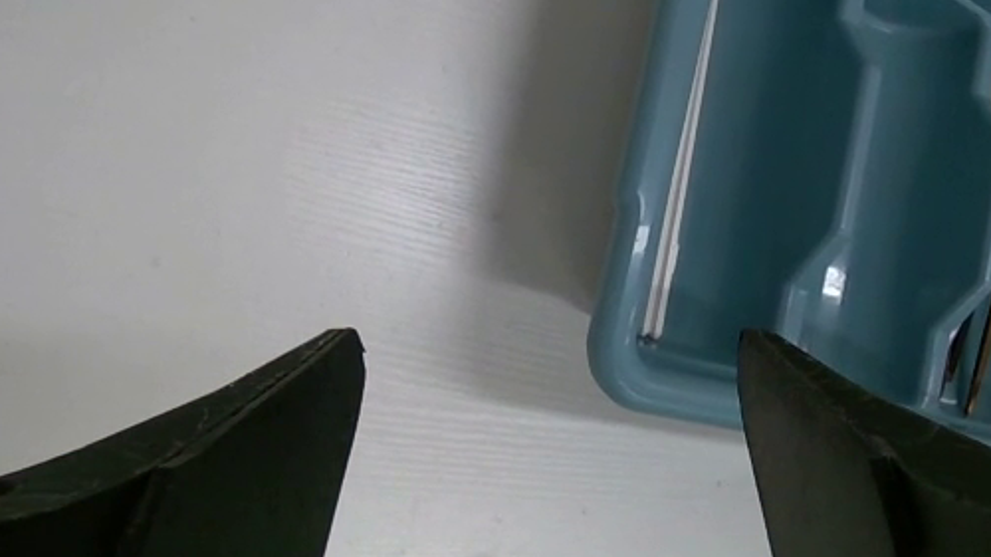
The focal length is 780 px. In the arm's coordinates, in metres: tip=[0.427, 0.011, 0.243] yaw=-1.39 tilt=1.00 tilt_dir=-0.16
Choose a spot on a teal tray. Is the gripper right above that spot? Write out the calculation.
Teal tray: pixel (768, 111)
Going straight down, the gripper lands at: (326, 310)
Gap right in the picture ≈ 0.237 m
Gap up in the picture ≈ 0.109 m
Picture right, in the arm's axes = (cos(yaw), sin(yaw)) = (cos(-1.39), sin(-1.39)) = (0.180, -0.984)
Picture up, in the arm's axes = (-sin(yaw), cos(yaw)) = (0.984, 0.180)
Move = gap right × picture right + gap up × picture up = 0.237 × (0.180, -0.984) + 0.109 × (0.984, 0.180) = (0.150, -0.214) m
Target = tip + move = (0.427, 0.011) + (0.150, -0.214) = (0.577, -0.203) m
Distance to move = √(0.150² + (-0.214)²) = 0.261 m
Lined up (within 0.02 m)? 0.261 ≥ 0.02, so no
